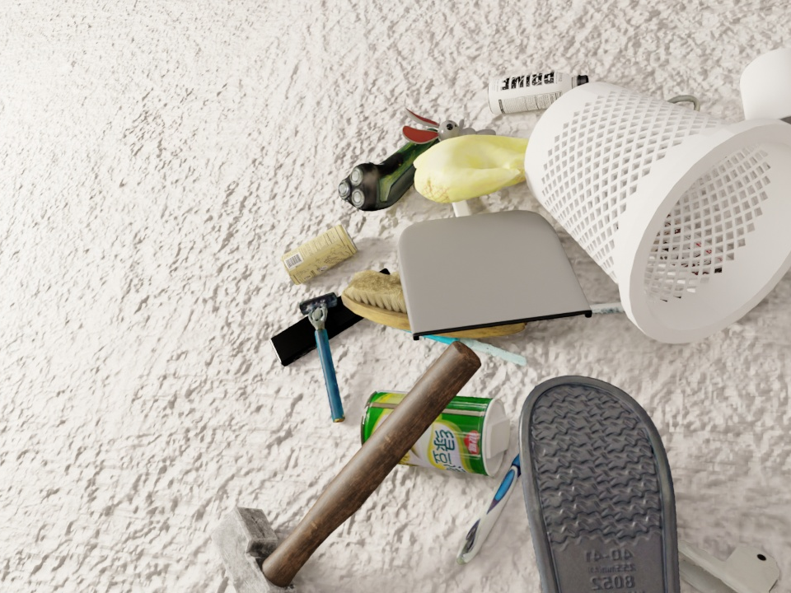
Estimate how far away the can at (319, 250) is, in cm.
85.4
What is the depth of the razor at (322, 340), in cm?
77.5
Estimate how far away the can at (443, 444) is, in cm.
67.7
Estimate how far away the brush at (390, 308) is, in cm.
75.6
